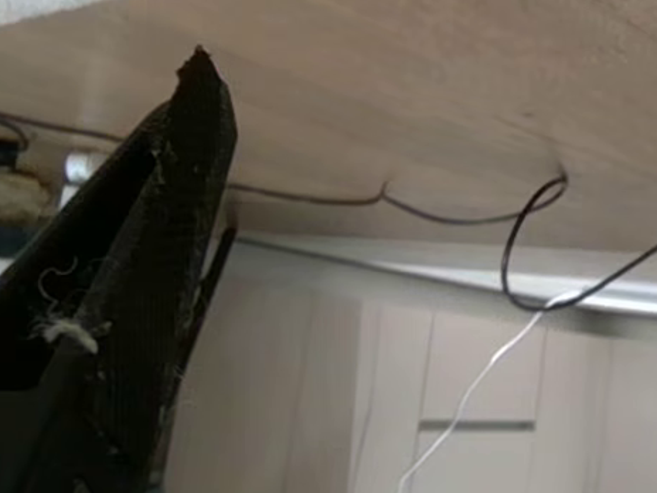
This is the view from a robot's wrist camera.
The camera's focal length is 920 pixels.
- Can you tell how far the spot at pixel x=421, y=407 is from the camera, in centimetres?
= 225.8
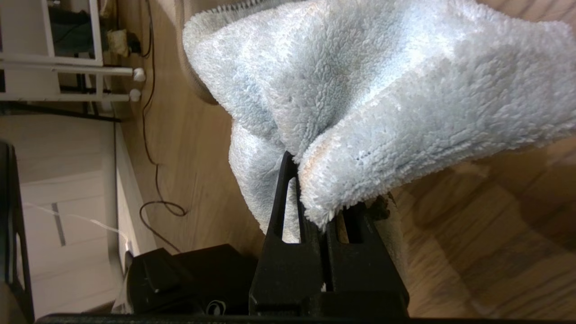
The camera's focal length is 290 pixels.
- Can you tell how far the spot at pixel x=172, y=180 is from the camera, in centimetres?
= 98.7
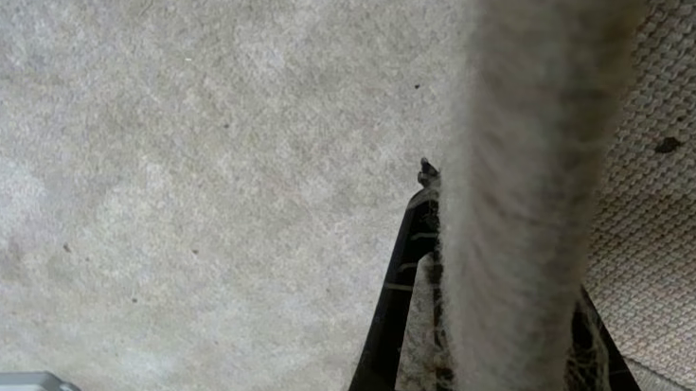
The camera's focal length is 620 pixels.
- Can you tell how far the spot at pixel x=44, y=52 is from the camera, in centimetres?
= 32.8
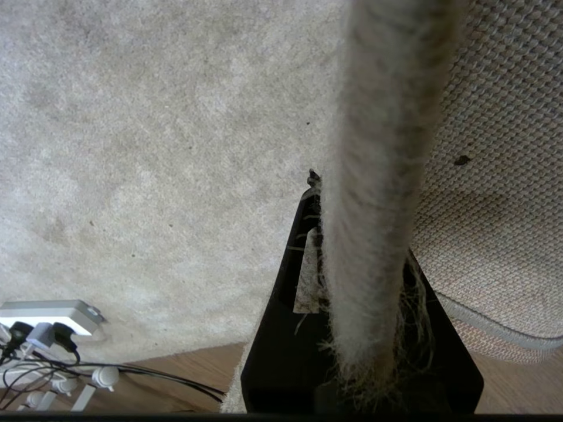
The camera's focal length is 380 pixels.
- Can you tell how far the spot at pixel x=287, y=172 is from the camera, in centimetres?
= 31.4
